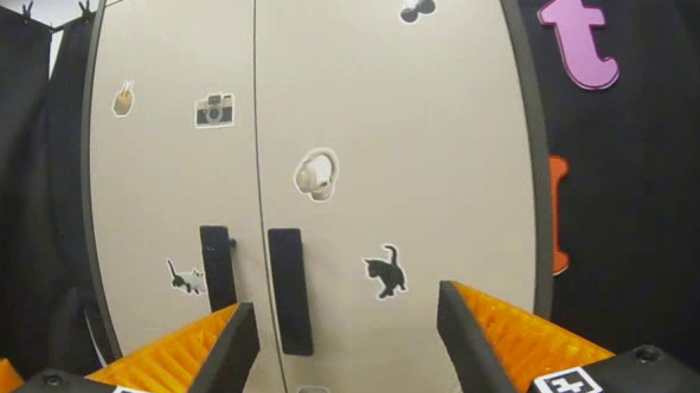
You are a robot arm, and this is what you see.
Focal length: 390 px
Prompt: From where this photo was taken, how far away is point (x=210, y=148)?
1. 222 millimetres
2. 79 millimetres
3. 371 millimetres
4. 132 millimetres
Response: 3

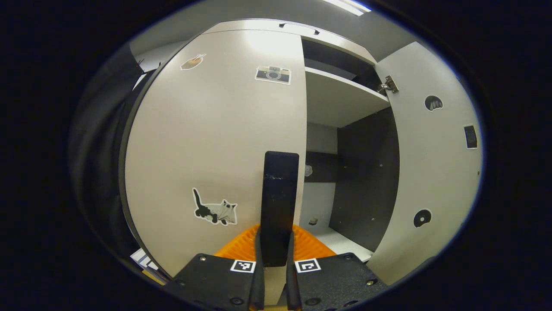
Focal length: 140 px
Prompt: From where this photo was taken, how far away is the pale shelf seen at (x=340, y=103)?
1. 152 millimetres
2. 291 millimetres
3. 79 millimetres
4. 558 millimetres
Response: 2

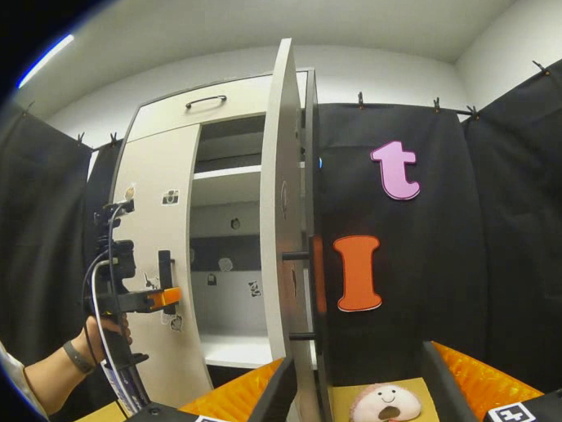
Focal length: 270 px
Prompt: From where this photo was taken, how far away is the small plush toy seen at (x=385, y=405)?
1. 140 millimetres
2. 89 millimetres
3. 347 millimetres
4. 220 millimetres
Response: 3

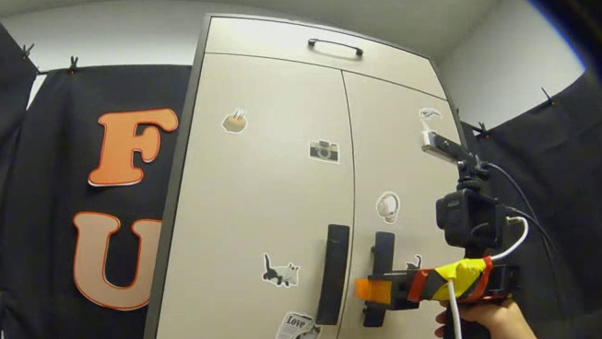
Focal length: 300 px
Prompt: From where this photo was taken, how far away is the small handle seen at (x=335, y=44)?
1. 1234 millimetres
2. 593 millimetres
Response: 2

